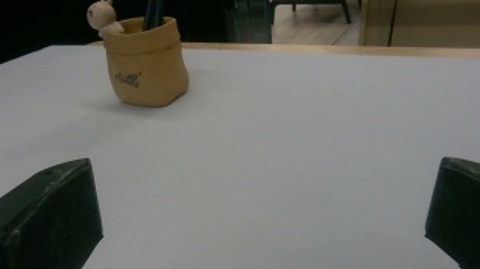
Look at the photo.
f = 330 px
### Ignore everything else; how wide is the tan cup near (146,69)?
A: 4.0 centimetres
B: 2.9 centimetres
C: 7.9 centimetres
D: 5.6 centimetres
C

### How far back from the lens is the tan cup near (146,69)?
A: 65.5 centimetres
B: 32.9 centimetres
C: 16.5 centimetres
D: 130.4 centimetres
B

